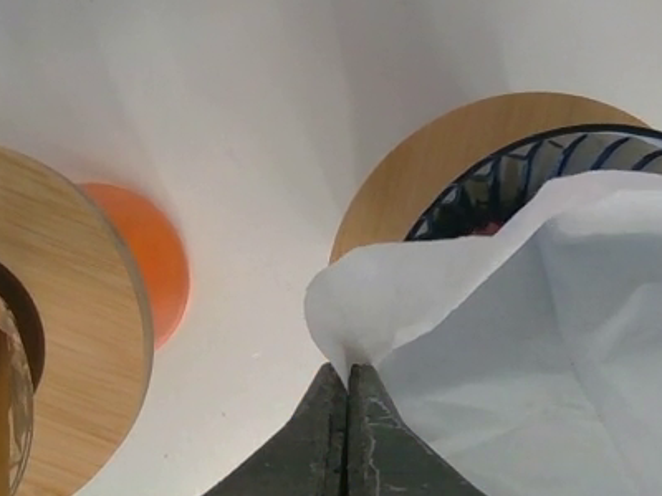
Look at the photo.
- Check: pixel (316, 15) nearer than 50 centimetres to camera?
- Yes
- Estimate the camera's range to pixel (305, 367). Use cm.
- Approximately 35.8 centimetres.
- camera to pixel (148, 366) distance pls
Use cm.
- Approximately 21.4 centimetres.
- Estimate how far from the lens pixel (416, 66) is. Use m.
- Roughly 0.342 metres.
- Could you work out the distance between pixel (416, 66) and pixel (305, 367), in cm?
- ~15.7 centimetres
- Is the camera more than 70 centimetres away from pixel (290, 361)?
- No
